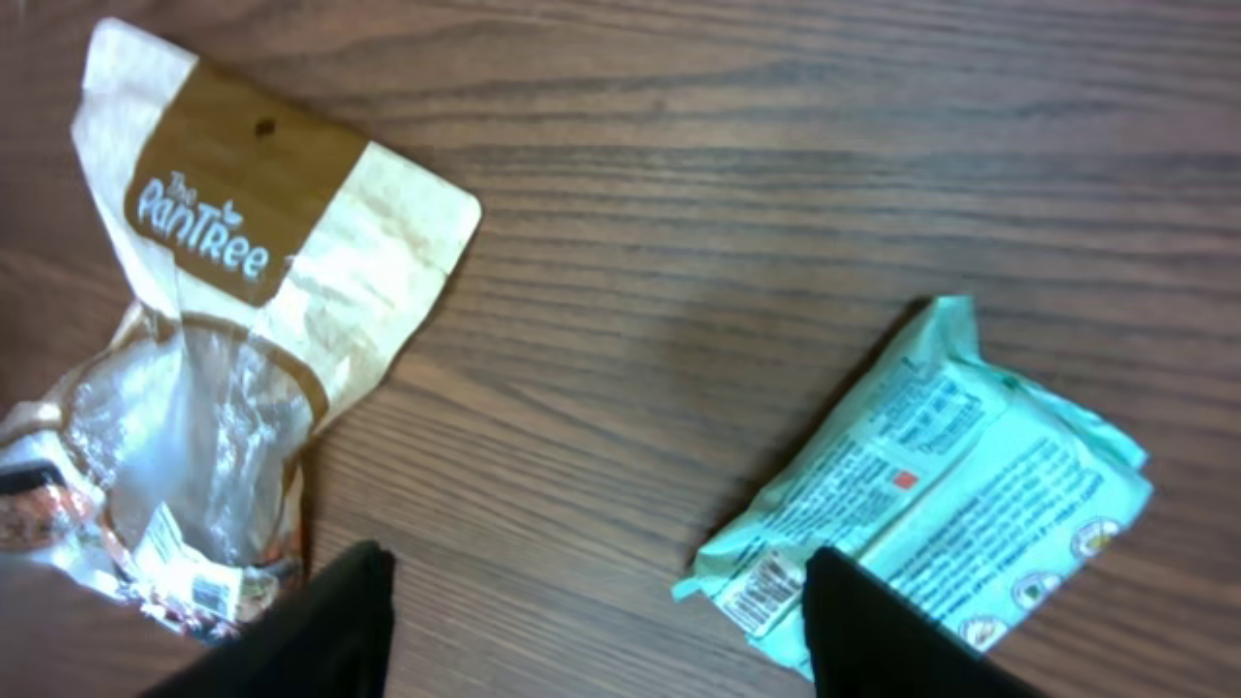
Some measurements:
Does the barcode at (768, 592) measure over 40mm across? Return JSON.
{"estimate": false}
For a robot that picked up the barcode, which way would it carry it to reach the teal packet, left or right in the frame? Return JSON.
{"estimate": "right"}
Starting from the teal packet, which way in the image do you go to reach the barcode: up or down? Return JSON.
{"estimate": "down"}
